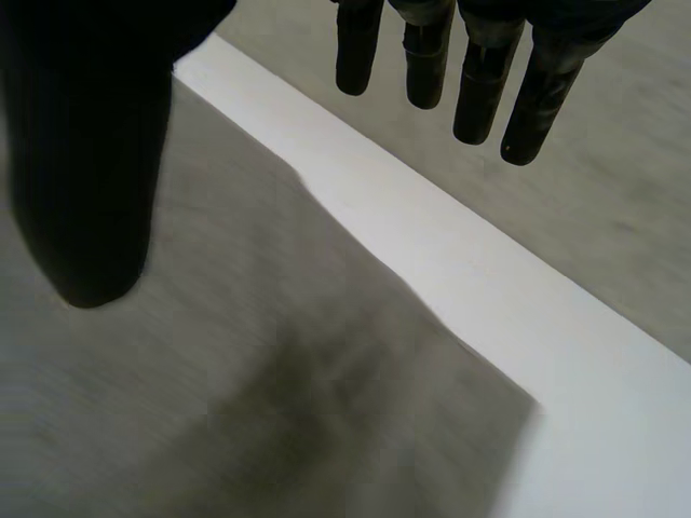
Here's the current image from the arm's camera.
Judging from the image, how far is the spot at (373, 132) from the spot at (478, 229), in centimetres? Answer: 26.1 centimetres
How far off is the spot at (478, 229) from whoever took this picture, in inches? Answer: 25.6 inches
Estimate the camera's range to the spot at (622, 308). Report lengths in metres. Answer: 0.635 metres
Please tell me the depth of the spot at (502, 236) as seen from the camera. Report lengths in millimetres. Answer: 672 millimetres
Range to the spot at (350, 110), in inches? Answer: 30.4 inches
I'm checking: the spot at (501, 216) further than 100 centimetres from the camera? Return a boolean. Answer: false
